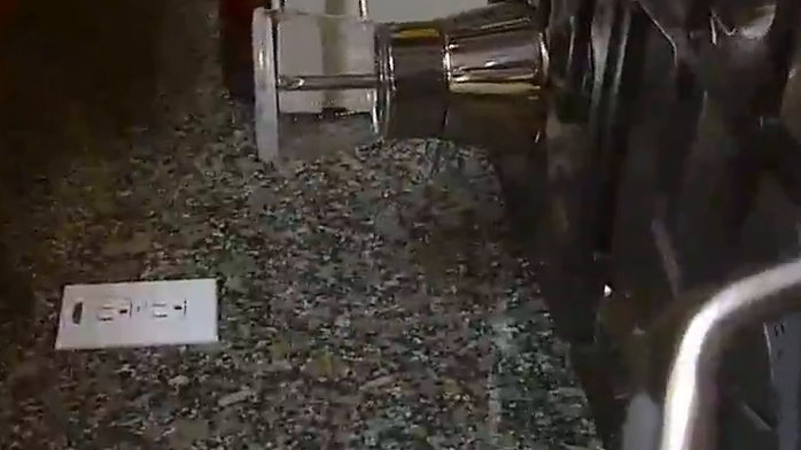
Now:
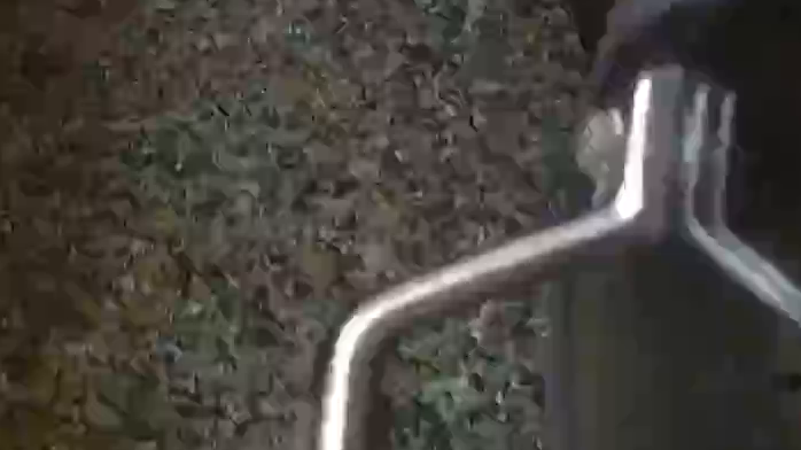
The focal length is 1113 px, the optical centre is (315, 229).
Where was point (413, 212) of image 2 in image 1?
out of view
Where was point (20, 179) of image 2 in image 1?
out of view
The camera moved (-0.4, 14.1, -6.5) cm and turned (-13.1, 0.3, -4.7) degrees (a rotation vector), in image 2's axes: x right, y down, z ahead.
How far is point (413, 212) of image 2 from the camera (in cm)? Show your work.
Same point in image 1: out of view, so can't triangulate
Estimated depth ≈ 63.3 cm
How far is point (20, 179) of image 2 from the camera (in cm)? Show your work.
Same point in image 1: out of view, so can't triangulate
Estimated depth ≈ 62.8 cm
